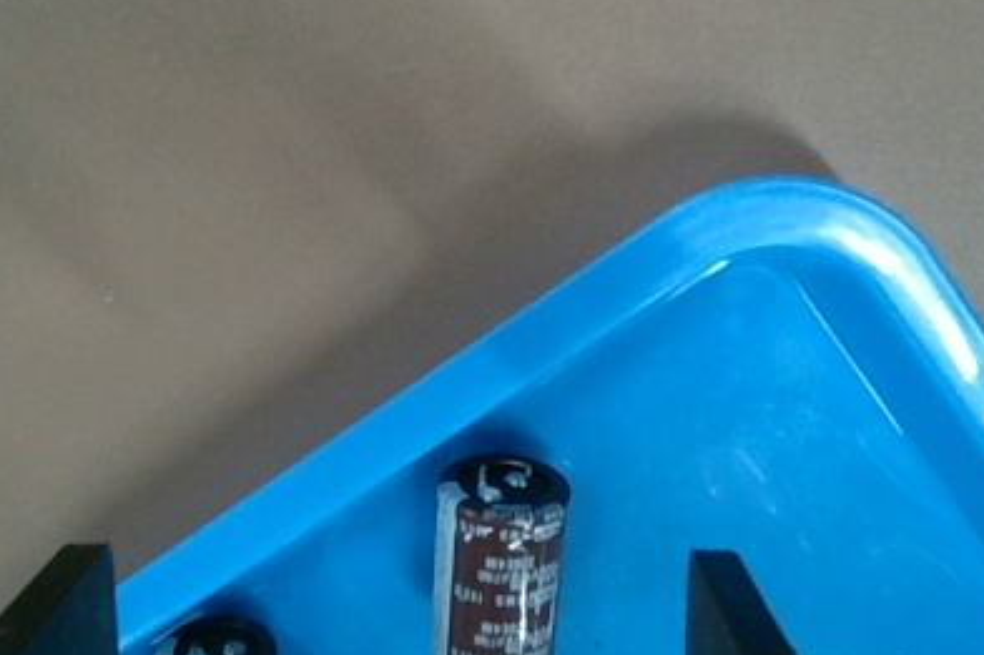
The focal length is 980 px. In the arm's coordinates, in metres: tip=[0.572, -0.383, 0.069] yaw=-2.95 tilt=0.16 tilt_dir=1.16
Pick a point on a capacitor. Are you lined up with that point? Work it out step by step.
Capacitor: at (500, 500)
Spot straight below the gripper: (447, 423)
Offset right in the picture ~ 0.014 m
Offset up in the picture ~ -0.008 m
Picture right, in the arm's axes = (cos(yaw), sin(yaw)) = (cos(-2.95), sin(-2.95)) = (-0.982, -0.190)
Picture up, in the arm's axes = (-sin(yaw), cos(yaw)) = (0.190, -0.982)
Move = offset right * picture right + offset up * picture up = 0.014 * (-0.982, -0.190) + (-0.008) * (0.190, -0.982) = (-0.015, 0.005) m
Target = tip + move = (0.572, -0.383) + (-0.015, 0.005) = (0.557, -0.378) m
Length of the move = sqrt((-0.015)**2 + 0.005**2) = 0.016 m
Lined up (within 0.02 m)? 0.016 < 0.02, so yes
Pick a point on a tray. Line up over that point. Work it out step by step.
Tray: at (769, 385)
Spot straight below the gripper: (447, 423)
Offset right in the picture ~ 0.075 m
Offset up in the picture ~ 0.012 m
Picture right, in the arm's axes = (cos(yaw), sin(yaw)) = (cos(-2.95), sin(-2.95)) = (-0.982, -0.190)
Picture up, in the arm's axes = (-sin(yaw), cos(yaw)) = (0.190, -0.982)
Move = offset right * picture right + offset up * picture up = 0.075 * (-0.982, -0.190) + 0.012 * (0.190, -0.982) = (-0.071, -0.026) m
Target = tip + move = (0.572, -0.383) + (-0.071, -0.026) = (0.501, -0.409) m
Length of the move = sqrt((-0.071)**2 + (-0.026)**2) = 0.076 m
Lined up already (within 0.02 m)? 0.076 >= 0.02, so no
